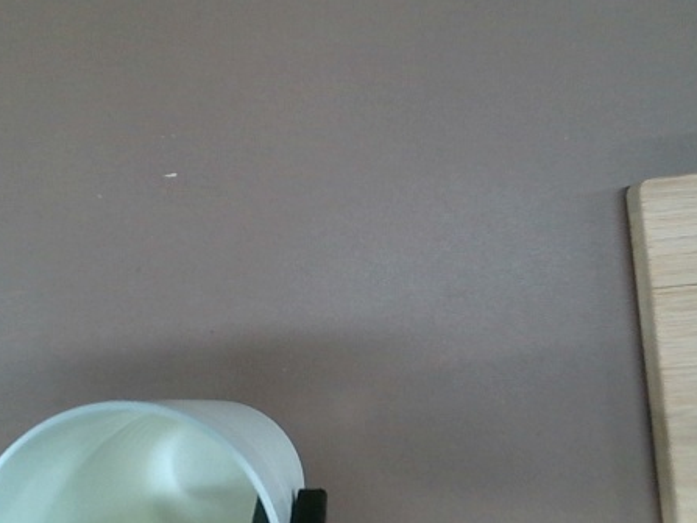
Looking through the camera, pixel <38, 439> is about 0.143 metres away.
Seen from the camera, pixel <119, 308> lies at a depth of 0.305 metres.
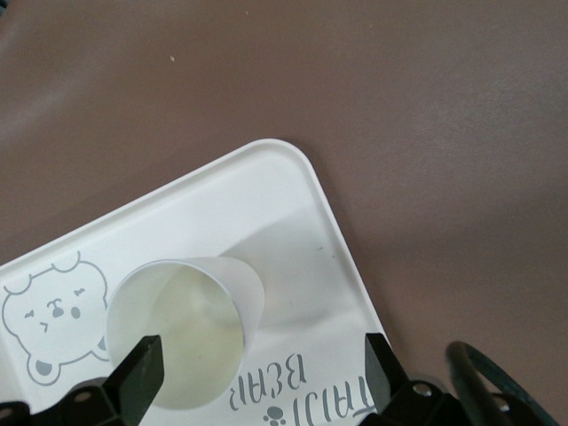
Looking through the camera, pixel <497, 330> is about 0.223 metres away.
Seen from the camera, the cup @ <185, 332> lies at a depth of 0.230 metres.
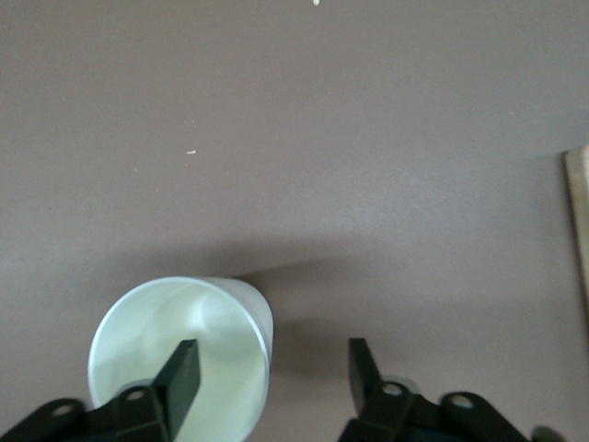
Looking through the camera, the brown counter @ <294, 138> is about 0.225 metres away.
Seen from the camera, pixel <87, 270> lies at a depth of 0.234 metres.
